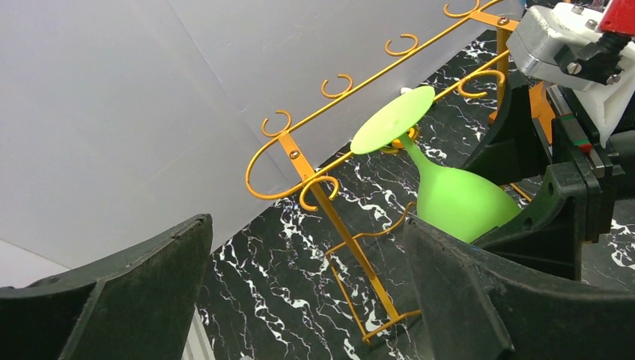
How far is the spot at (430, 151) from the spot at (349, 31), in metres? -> 0.284
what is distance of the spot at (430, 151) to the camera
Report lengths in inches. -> 25.7
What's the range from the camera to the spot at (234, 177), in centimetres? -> 65.4
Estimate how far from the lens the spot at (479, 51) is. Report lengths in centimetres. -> 76.7
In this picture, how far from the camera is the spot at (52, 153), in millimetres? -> 467
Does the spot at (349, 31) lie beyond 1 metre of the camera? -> no
